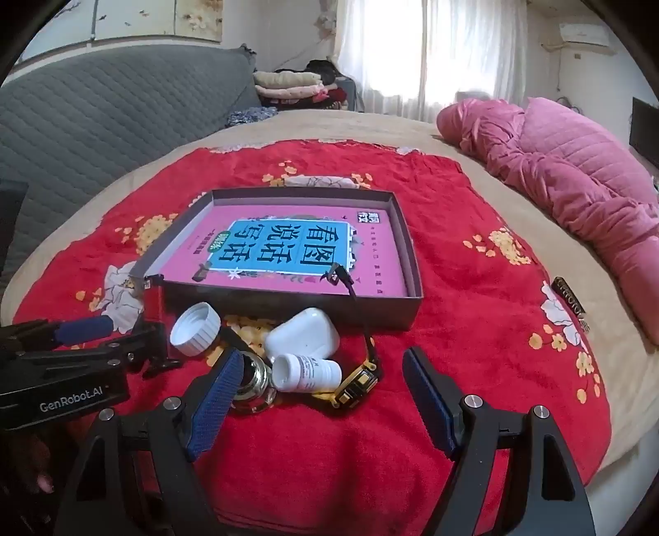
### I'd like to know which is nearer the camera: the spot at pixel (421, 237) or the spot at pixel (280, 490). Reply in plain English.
Depth-wise, of the spot at pixel (421, 237) and the spot at pixel (280, 490), the nearer is the spot at pixel (280, 490).

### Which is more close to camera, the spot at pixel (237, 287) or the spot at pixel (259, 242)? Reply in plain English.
In the depth comparison of the spot at pixel (237, 287) and the spot at pixel (259, 242), the closer one is the spot at pixel (237, 287).

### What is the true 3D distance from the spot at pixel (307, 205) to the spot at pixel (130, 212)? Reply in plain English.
As the crow flies, the spot at pixel (307, 205) to the spot at pixel (130, 212) is 36.1 centimeters.

